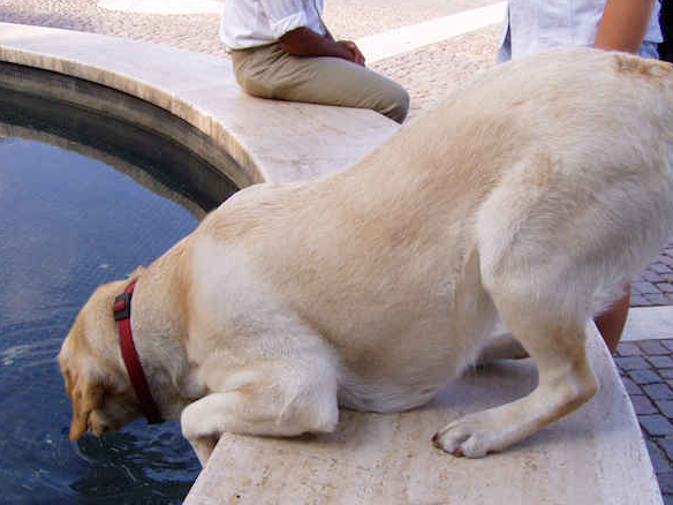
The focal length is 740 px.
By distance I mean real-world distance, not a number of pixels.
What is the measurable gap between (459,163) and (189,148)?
439 cm

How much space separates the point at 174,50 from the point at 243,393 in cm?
624

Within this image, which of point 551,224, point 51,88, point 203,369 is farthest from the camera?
point 51,88

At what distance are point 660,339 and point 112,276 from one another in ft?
10.5

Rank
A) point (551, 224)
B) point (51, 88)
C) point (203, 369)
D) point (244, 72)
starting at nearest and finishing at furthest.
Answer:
1. point (551, 224)
2. point (203, 369)
3. point (244, 72)
4. point (51, 88)

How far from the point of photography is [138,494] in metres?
3.02

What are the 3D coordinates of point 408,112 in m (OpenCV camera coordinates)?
(0.68, -1.31, 6.93)

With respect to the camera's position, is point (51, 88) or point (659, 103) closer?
point (659, 103)

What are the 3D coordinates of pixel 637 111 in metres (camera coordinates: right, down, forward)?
(0.90, -0.42, 2.21)

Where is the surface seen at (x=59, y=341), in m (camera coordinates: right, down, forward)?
(-1.44, 0.46, 3.87)

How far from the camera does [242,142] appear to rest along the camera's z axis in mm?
5200

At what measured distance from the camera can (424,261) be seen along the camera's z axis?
2372 millimetres

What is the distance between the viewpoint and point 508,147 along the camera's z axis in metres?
2.27

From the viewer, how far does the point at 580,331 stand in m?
2.32

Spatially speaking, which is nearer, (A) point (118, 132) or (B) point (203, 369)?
(B) point (203, 369)

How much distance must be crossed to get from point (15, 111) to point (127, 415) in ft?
17.2

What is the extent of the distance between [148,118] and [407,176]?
4.91 m

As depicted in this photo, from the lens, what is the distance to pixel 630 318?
419cm

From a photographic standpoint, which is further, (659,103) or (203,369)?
(203,369)

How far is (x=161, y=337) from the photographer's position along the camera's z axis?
2696 mm

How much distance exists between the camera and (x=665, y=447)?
317 centimetres

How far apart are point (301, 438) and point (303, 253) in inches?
25.6

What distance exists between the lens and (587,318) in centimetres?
232
